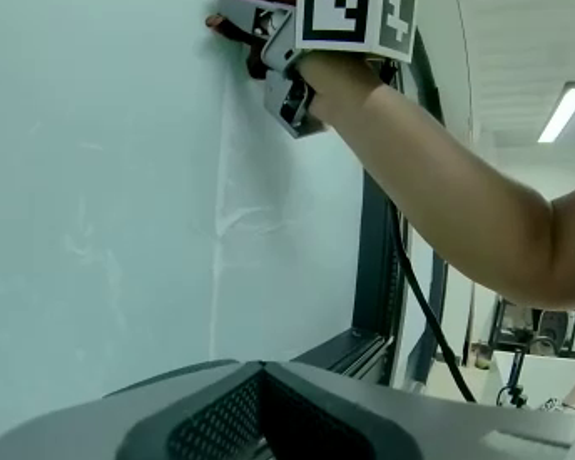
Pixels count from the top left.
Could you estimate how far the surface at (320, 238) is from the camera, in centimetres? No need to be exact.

42 cm.

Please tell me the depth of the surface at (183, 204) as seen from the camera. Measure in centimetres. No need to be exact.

22 cm.

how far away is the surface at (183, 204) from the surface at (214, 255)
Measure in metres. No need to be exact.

0.06 m.

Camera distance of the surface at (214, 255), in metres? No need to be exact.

0.25 m.

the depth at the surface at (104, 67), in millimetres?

158 mm.

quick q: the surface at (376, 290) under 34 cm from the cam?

Nope.

